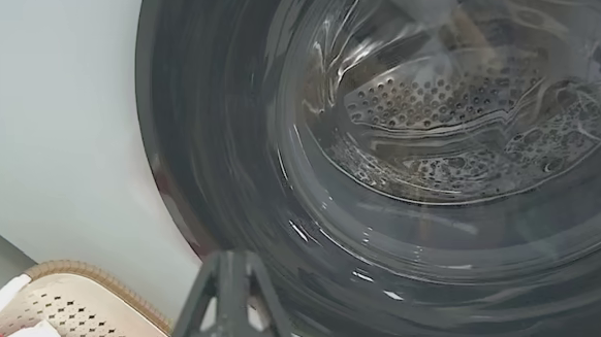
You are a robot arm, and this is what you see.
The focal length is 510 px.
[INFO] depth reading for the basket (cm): 44
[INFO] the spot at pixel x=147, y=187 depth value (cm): 43
